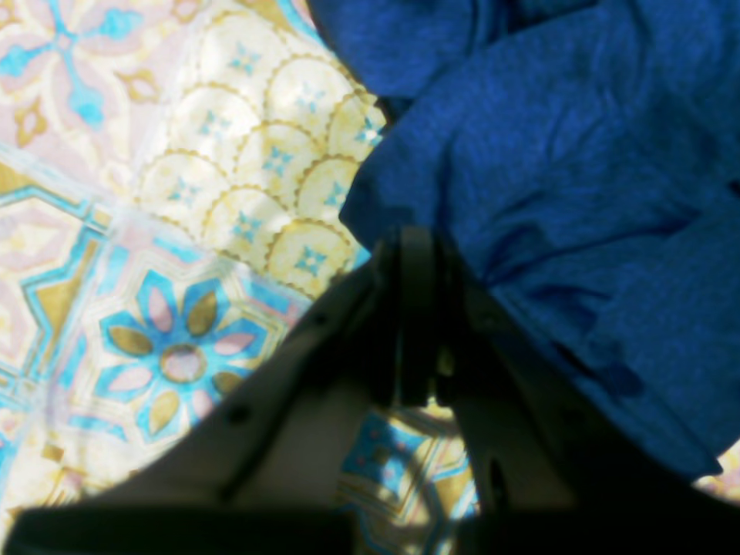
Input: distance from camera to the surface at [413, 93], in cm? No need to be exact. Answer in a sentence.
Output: The camera sees the surface at [413, 93] at a depth of 16 cm.
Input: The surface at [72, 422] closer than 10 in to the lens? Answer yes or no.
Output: yes
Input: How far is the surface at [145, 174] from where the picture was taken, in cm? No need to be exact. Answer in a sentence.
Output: The range from the camera to the surface at [145, 174] is 17 cm.
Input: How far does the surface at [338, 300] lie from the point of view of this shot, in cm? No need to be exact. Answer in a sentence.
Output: The estimated depth of the surface at [338, 300] from the camera is 9 cm.
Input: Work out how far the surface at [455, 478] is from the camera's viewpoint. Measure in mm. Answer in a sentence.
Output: The camera is separated from the surface at [455, 478] by 179 mm.
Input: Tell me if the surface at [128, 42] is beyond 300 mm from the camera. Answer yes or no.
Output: no
